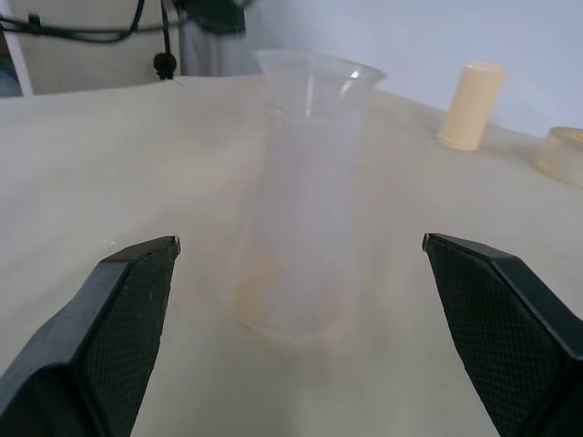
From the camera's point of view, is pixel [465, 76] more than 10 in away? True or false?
true
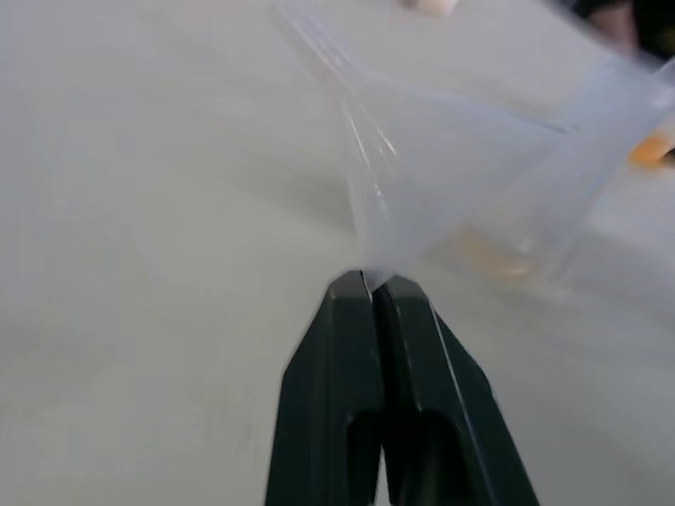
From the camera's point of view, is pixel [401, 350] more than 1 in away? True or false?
true
